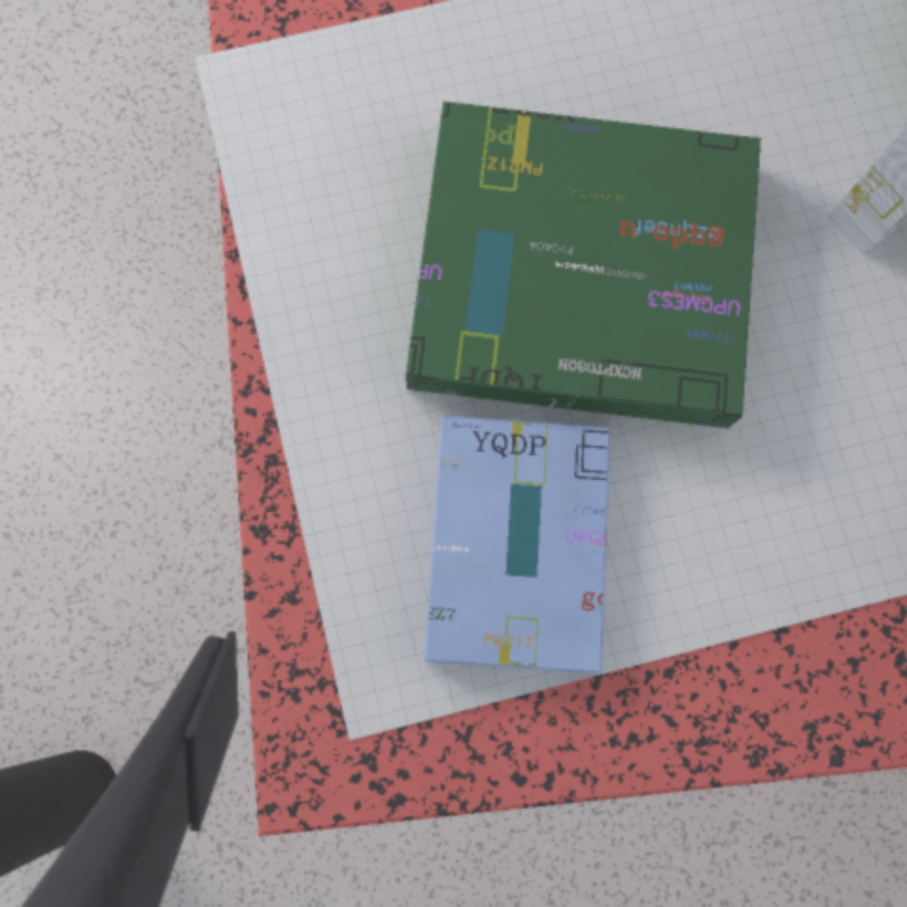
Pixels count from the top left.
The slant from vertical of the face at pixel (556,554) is 90 deg.
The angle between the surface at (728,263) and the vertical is 90 deg.
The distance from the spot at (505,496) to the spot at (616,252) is 0.113 m.
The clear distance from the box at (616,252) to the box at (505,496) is 0.008 m.
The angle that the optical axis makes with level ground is 78 deg.
